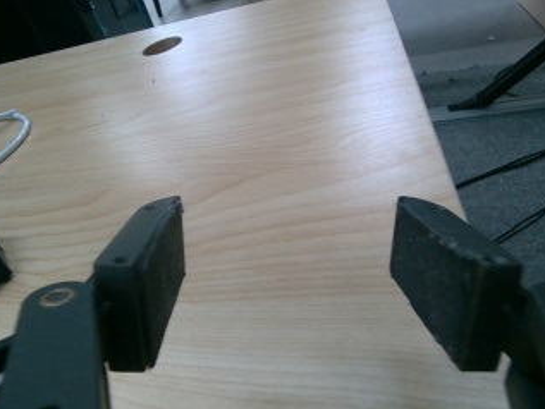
> How far back from the lens is the spot at (52, 122)?
34.1 centimeters.
> the depth at the spot at (385, 205)?
17.9 centimeters.
> Please report the distance between the lens and the spot at (377, 198).
18.3 centimeters.
> How far is the spot at (312, 229) from me, looking through this camera?
17.8 centimeters.
> Does the spot at (50, 373) lie beyond 10 centimeters of the camera?
No.
